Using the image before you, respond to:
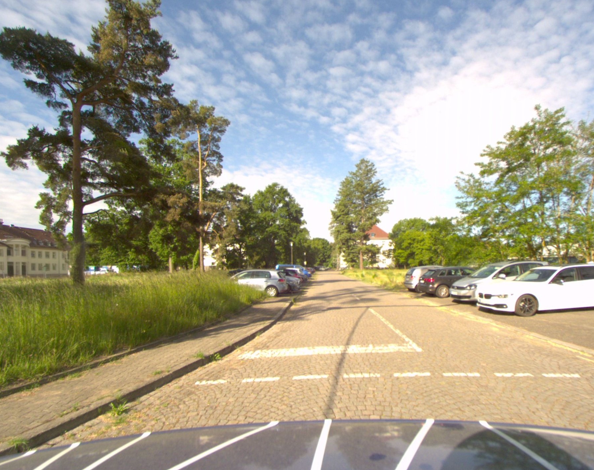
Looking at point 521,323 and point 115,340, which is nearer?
point 115,340

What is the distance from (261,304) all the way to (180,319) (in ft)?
18.1

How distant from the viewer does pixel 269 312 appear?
10689mm

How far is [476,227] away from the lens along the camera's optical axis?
59.0ft

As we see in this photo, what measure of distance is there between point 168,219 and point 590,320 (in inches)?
648

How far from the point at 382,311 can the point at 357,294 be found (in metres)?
6.66

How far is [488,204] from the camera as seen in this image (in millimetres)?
18970

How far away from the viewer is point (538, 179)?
50.3ft

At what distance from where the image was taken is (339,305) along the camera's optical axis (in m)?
12.7

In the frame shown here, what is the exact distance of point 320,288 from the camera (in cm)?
2283

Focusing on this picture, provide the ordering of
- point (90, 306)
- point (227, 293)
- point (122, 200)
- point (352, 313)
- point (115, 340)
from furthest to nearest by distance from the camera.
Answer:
point (122, 200) > point (227, 293) > point (352, 313) > point (90, 306) > point (115, 340)

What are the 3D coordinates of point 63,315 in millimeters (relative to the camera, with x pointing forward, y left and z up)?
(6242, 4495, -1606)

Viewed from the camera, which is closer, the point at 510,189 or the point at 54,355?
the point at 54,355

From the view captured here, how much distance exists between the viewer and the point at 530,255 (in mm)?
17193

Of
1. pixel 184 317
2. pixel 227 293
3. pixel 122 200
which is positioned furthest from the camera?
pixel 122 200

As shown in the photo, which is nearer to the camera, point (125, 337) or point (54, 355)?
point (54, 355)

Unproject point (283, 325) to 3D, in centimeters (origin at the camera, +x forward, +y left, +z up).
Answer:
(894, 39, -274)

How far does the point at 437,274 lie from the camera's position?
1352 cm

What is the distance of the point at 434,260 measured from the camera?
67727mm

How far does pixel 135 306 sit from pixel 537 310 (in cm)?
1100

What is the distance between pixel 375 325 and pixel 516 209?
15.9m

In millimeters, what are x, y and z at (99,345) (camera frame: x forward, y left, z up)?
(5602, 3497, -1995)

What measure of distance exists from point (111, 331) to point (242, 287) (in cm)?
728
